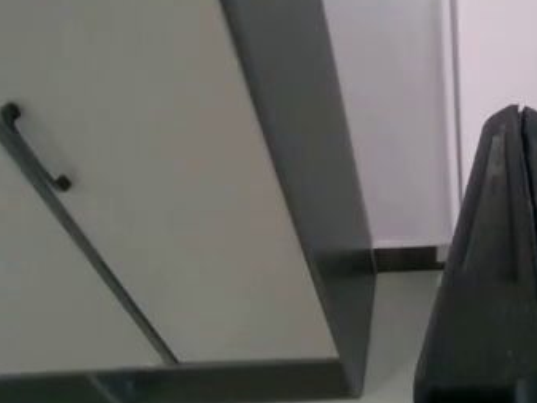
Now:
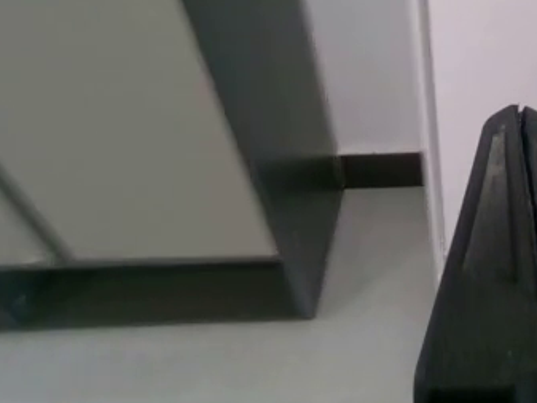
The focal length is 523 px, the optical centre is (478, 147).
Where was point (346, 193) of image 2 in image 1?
[378, 277]
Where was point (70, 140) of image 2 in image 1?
[193, 291]
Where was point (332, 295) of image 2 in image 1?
[374, 374]
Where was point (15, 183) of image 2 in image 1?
[147, 318]
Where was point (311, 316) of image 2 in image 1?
[359, 394]
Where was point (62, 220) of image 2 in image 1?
[177, 338]
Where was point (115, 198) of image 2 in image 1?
[220, 324]
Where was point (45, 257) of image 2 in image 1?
[161, 361]
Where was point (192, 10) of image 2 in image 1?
[294, 216]
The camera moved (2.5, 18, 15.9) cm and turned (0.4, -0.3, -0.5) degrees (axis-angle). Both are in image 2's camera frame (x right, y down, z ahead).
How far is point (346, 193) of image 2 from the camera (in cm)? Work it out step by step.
Match in image 1: (378, 277)
Lens distortion: small
Without the rotation = (378, 277) rotated by (-0.4, 0.3, 0.5) degrees = (380, 280)
Parallax in y = 280 − 193 = 87 px
Pixels from centre = 280 − 147 = 133 px
Depth = (focal length × move down − pixels from centre × move ahead) / parallax = (523 × 18 − 133 × 15.9) / 87 = (9414 − 2114.7) / 87 = 7299.3 / 87 = 83.9 cm
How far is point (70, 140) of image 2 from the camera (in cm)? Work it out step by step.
Match in image 1: (193, 291)
Lens distortion: small
Without the rotation = (193, 291) rotated by (-0.4, 0.3, 0.5) degrees = (195, 292)
Parallax in y = 292 − 140 = 152 px
Pixels from centre = 292 − 147 = 145 px
Depth = (focal length × move down − pixels from centre × move ahead) / parallax = (523 × 18 − 145 × 15.9) / 152 = (9414 − 2305.5) / 152 = 7108.5 / 152 = 46.8 cm
